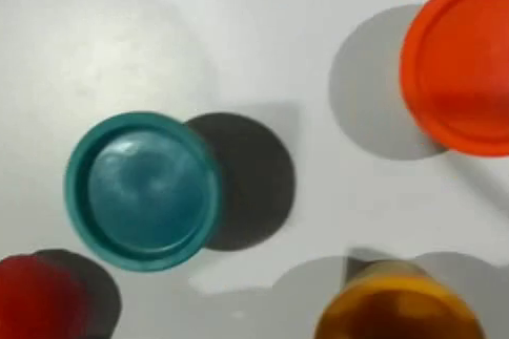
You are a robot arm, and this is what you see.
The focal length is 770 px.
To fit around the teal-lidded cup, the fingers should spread 2.0 inches.
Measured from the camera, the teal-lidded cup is 9.5 inches away.
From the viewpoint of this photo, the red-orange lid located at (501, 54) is 8.4 inches away.
